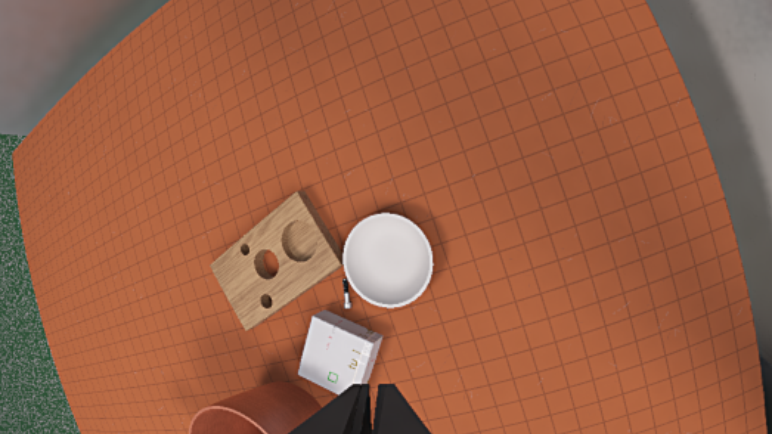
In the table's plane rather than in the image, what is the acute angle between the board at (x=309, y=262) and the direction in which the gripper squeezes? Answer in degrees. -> ~34°
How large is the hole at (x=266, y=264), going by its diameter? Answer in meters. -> ~0.034 meters
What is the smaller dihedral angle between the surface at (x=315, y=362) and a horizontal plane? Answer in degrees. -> ~0°
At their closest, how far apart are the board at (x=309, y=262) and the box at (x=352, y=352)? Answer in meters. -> ~0.027 meters
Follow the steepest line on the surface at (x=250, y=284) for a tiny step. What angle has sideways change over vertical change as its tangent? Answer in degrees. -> ~90°
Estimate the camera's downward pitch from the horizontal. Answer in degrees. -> ~70°
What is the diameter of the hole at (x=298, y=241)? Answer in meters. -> ~0.044 meters
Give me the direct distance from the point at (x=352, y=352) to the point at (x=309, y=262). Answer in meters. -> ~0.102 meters
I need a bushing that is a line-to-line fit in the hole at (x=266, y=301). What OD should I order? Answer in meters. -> ~0.017 meters
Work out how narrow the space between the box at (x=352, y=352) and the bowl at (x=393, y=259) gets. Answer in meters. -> ~0.036 meters
